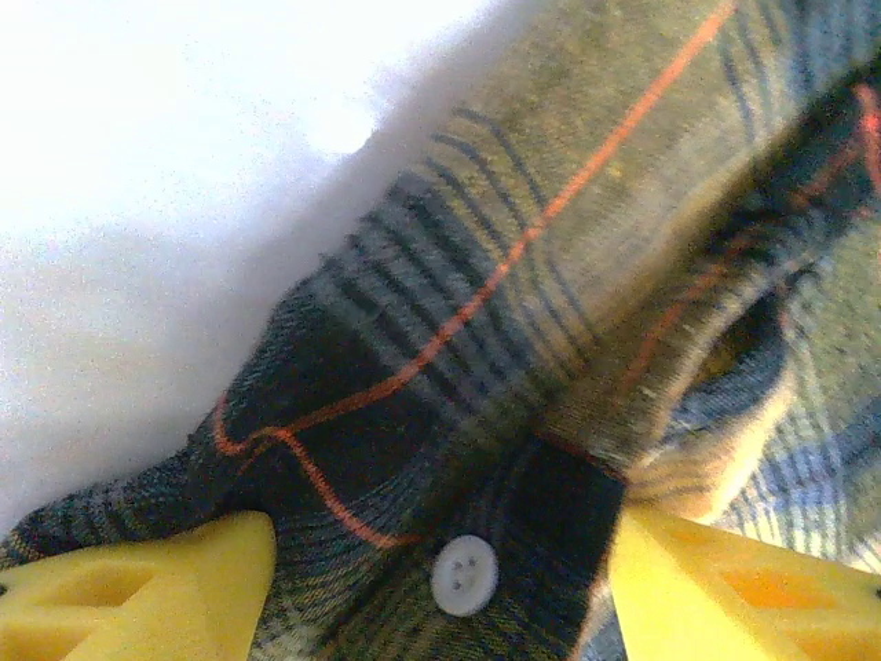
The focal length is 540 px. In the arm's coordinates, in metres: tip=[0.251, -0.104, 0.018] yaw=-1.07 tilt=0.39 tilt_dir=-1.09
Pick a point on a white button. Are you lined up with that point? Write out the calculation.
White button: at (464, 574)
Spot straight below the gripper: (436, 532)
Offset right in the image ≈ 0.000 m
Offset up in the image ≈ 0.002 m
Image right, in the arm's axes = (cos(yaw), sin(yaw)) = (cos(-1.07), sin(-1.07)) = (0.480, -0.877)
Image up, in the arm's axes = (-sin(yaw), cos(yaw)) = (0.877, 0.480)
Move = offset right × image right + offset up × image up = 0.000 × (0.480, -0.877) + 0.002 × (0.877, 0.480) = (0.002, 0.001) m
New position = tip + move = (0.251, -0.104) + (0.002, 0.001) = (0.253, -0.103) m
Length of the move = √(0.002² + 0.001²) = 0.002 m
Lined up (within 0.02 m)? 0.002 < 0.02, so yes
